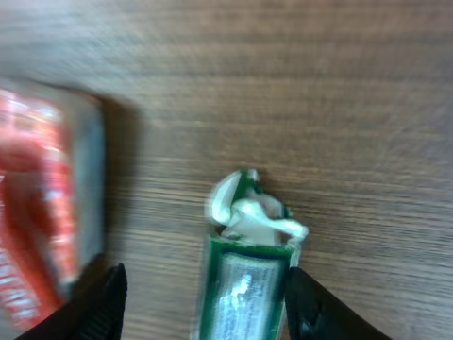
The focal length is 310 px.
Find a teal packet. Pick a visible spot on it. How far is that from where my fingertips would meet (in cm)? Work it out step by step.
Where the fingertips would meet: at (204, 281), depth ≈ 9.5 cm
Teal packet: at (256, 237), depth ≈ 9.2 cm
Forward = object depth - fingertip depth = 9.2 - 9.5 = -0.3 cm
Right of the fingertips ≈ 1.5 cm
Down from the fingertips ≈ -1.4 cm
Distance = sqrt(forward^2 + right^2 + down^2) = sqrt((-0.3)^2 + 1.5^2 + (-1.4)^2) = 2.1 cm
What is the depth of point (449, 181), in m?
0.10
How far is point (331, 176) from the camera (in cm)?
11.1
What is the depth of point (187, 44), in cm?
11.0
